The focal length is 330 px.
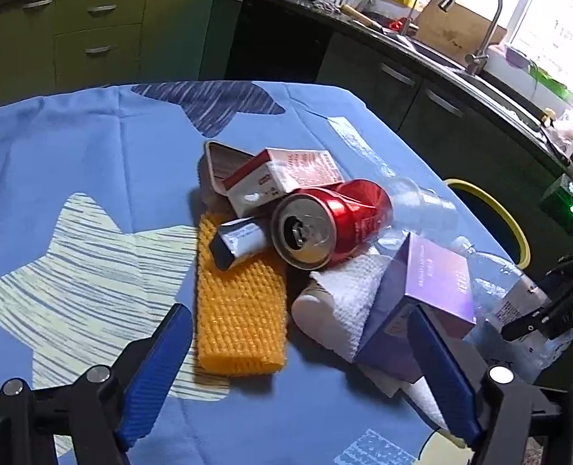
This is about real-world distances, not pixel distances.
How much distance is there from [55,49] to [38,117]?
1288mm

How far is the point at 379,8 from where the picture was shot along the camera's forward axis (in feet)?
4.353

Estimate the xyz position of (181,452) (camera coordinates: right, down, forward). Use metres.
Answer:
(-0.066, 0.136, 0.160)

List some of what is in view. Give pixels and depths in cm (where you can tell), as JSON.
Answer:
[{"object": "sink counter", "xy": [461, 64], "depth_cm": 108.8}, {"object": "red can", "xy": [328, 223], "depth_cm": 21.6}, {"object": "orange foam net", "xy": [240, 306]}, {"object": "purple box", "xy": [429, 295], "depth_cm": 18.3}, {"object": "white paper towel", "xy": [343, 295], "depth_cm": 21.4}, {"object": "blue tablecloth", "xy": [79, 176], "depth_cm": 28.5}]

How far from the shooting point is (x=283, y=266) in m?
0.257

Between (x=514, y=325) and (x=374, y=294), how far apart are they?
13.9 centimetres

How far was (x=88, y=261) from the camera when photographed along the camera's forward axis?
230 millimetres

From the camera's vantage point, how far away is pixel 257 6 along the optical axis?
4.018 feet

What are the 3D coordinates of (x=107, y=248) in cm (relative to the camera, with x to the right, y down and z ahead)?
(-14.9, 1.4, 24.4)

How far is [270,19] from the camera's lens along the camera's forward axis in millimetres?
1199

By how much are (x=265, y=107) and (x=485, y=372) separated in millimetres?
458

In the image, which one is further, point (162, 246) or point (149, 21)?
point (149, 21)

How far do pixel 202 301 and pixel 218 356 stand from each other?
4.4cm

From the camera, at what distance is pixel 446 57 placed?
3.649ft

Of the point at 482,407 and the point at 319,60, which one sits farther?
the point at 319,60

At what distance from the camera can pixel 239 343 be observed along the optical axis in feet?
0.622

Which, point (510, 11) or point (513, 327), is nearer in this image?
point (513, 327)

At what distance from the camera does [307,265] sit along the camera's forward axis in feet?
0.766
